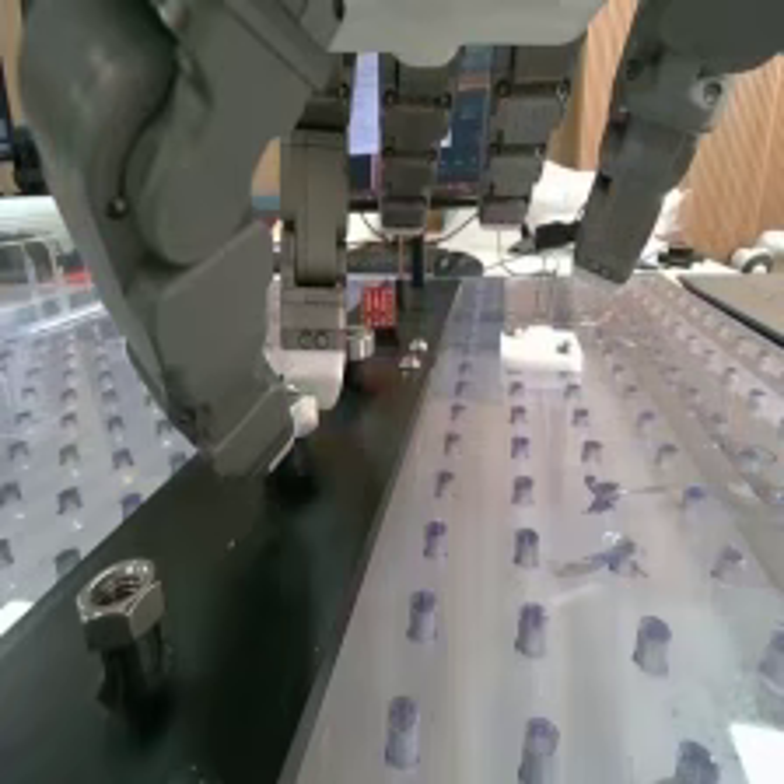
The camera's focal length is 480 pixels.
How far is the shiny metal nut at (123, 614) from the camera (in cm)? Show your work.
Physical size: about 1.3 cm
Edge pixels: (112, 568), (131, 643)
Size in pixels = sqrt((131 - 112)^2 + (643 - 568)^2) = 77 px
Depth = focal length * physical size / size in pixels = 480 * 1.3 / 77 = 8.1 cm
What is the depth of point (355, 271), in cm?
90.8
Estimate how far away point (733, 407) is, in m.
0.188
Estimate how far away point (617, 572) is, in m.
0.116
